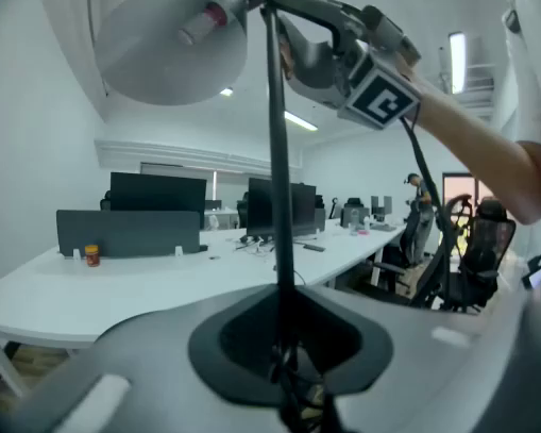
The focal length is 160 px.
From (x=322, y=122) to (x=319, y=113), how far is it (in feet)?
2.10

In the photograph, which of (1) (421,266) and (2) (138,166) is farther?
(2) (138,166)

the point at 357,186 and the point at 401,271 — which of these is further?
the point at 357,186

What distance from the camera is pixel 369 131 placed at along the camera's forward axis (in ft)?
11.18

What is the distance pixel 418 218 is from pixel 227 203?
3.93 meters

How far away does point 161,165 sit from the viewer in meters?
3.32

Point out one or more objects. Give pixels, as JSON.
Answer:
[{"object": "shade", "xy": [175, 42]}]

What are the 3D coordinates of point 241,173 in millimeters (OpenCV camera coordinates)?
(-793, -1161, 4268)

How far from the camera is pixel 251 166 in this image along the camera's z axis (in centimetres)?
435.5

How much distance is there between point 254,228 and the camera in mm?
1022

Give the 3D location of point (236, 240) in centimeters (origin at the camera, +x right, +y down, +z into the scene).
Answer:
(-27.7, 19.9, 128.8)

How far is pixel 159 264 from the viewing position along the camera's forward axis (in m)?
0.73

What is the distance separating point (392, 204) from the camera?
311.1 centimetres

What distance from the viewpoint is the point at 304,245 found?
3.802 feet

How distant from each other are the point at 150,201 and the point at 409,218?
2637 millimetres

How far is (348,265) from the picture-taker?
33.24 inches

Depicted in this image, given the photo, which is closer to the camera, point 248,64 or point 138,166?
point 248,64

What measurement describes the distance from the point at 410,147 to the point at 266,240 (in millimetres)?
3935
